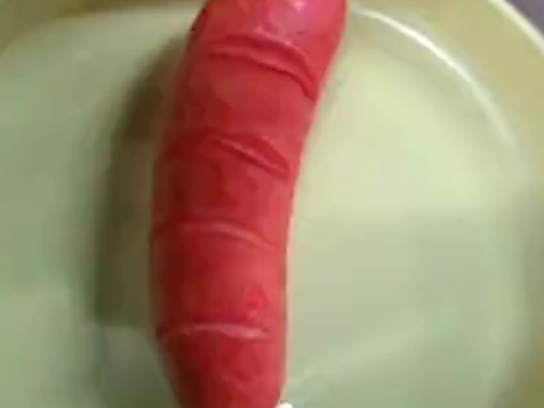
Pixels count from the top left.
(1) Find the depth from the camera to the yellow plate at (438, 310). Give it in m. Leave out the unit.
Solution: 0.170
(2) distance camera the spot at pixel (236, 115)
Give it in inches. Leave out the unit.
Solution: 4.7
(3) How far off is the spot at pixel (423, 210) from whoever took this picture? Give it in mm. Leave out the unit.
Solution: 162
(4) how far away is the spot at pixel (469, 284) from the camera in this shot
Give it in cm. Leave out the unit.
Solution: 16.9
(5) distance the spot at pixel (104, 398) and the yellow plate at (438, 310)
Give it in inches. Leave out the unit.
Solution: 3.6
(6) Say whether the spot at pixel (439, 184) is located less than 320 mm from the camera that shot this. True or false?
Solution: True.
